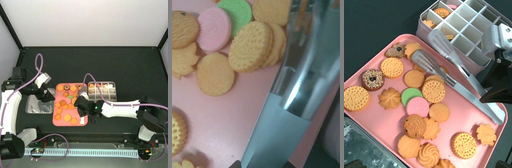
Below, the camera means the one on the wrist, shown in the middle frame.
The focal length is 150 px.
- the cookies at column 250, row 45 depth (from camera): 12.8cm.
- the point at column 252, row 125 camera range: 14.2cm.
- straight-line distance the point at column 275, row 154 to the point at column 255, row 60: 7.1cm.
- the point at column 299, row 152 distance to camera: 12.6cm.
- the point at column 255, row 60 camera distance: 12.3cm.
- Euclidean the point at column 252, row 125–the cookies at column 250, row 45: 7.3cm.
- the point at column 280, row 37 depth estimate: 12.6cm.
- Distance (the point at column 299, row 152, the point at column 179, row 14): 17.2cm.
